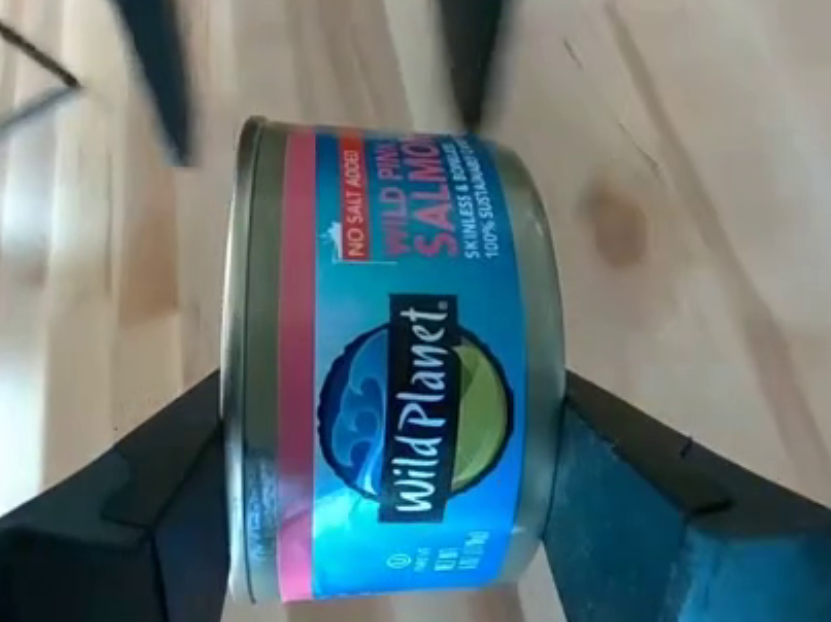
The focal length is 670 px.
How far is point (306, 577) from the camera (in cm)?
9.0
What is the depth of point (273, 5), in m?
0.37
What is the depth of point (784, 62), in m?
0.23
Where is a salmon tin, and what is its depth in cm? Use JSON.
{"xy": [390, 400], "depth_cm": 8.3}
